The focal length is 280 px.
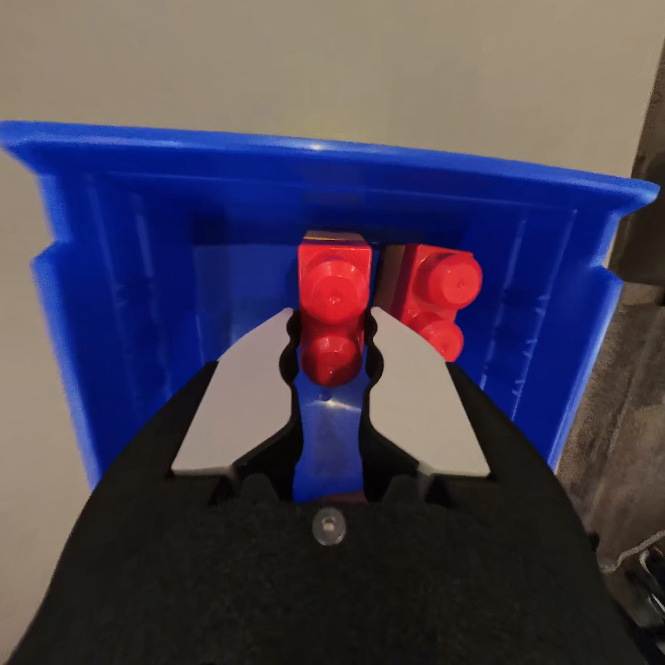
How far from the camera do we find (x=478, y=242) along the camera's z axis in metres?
0.179

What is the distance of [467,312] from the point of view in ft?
0.637

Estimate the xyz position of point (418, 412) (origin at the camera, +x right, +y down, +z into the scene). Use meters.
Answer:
(0.023, 0.022, 0.075)

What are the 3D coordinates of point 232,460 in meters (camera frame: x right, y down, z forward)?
(-0.023, 0.029, 0.063)

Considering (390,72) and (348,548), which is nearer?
(348,548)

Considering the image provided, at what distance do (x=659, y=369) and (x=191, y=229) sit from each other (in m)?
1.837

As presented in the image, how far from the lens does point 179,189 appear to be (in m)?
0.120

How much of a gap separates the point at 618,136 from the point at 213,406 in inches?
11.91

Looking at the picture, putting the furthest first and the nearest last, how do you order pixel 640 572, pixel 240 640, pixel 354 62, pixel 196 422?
pixel 640 572
pixel 354 62
pixel 196 422
pixel 240 640

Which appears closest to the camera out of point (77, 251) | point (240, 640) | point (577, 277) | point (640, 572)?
point (240, 640)

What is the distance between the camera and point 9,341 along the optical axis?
0.184 m

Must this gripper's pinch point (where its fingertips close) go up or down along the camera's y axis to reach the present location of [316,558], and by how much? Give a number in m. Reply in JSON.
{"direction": "down", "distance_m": 0.046}

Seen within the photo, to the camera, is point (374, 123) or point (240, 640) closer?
point (240, 640)

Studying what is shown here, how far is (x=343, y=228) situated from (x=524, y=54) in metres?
0.152

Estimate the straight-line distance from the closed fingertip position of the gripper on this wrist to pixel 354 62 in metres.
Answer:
0.151

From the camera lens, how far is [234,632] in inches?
1.51

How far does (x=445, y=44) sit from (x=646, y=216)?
127.7cm

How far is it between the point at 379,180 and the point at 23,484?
329mm

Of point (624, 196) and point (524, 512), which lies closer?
point (524, 512)

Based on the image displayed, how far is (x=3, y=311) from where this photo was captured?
7.03 inches

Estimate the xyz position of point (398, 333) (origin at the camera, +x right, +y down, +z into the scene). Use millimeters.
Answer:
(25, 0, 107)

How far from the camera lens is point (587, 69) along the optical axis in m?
0.179

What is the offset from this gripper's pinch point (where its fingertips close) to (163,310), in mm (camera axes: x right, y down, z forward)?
(-89, -2, 5)

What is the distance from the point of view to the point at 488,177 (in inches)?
3.84

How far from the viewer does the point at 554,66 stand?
0.579 ft

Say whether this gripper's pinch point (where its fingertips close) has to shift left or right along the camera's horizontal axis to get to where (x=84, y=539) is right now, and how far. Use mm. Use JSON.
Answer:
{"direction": "left", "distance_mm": 44}

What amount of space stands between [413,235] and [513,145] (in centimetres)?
8.8
